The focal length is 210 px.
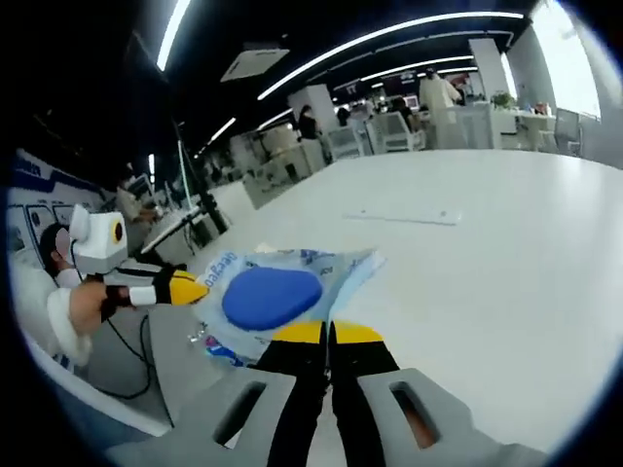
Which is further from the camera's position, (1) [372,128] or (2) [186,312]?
(1) [372,128]

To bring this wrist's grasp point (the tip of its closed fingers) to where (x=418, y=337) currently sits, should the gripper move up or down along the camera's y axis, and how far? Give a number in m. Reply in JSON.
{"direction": "down", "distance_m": 0.072}

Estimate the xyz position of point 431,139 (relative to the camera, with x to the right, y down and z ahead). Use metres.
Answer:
(1.520, -1.221, 2.389)

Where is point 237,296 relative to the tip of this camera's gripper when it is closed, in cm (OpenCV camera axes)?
(-9.5, 1.3, 5.6)

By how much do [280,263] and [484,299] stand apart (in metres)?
0.259

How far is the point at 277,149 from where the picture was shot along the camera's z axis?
5192 mm

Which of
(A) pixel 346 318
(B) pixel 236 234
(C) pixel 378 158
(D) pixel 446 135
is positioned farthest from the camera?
(D) pixel 446 135

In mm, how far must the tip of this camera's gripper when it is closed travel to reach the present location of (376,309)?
152

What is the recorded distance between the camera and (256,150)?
5049 millimetres

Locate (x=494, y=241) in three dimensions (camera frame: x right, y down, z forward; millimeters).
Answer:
(290, 24, 258)

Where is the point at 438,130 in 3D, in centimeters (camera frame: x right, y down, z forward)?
(87.7, -72.9, 125.3)

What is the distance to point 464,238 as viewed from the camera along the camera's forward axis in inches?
11.71

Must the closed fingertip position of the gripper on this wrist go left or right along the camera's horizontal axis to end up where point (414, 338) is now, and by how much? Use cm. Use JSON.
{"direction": "right", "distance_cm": 9.5}

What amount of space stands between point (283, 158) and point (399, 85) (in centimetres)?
313.6

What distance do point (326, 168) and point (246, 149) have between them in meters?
4.679

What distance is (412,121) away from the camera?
7.565ft

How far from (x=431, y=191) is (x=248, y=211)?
6.730ft

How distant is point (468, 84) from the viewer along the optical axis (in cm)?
330.1

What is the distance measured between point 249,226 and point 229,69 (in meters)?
3.118

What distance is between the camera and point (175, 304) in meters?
0.180

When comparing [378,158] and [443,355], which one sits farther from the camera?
[378,158]

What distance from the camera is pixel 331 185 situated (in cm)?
80.3

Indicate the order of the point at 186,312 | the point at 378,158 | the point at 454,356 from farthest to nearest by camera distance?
the point at 378,158 → the point at 186,312 → the point at 454,356

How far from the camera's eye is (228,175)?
495.7cm

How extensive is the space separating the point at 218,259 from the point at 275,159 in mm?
5114

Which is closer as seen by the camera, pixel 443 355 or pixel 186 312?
pixel 443 355

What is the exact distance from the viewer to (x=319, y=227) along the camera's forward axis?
0.523 meters
